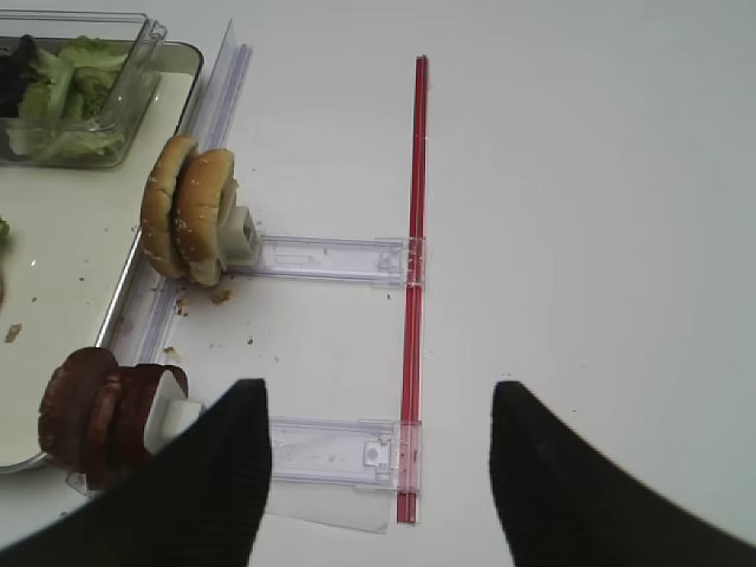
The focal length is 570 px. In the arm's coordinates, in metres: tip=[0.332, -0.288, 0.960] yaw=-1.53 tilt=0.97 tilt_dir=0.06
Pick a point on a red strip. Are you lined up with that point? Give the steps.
Red strip: pixel (414, 324)
Spot straight below the gripper: (388, 565)
Error right in the image ~ 0.017 m
Error up in the image ~ 0.139 m
Image right, in the arm's axes = (cos(yaw), sin(yaw)) = (cos(-1.53), sin(-1.53)) = (0.041, -0.999)
Image up, in the arm's axes = (-sin(yaw), cos(yaw)) = (0.999, 0.041)
Move = error right * image right + error up * image up = 0.017 * (0.041, -0.999) + 0.139 * (0.999, 0.041) = (0.140, -0.011) m
Target = tip + move = (0.332, -0.288) + (0.140, -0.011) = (0.472, -0.299) m
Distance to move = sqrt(0.140**2 + (-0.011)**2) = 0.140 m
Lined up (within 0.02 m)? 0.140 >= 0.02, so no
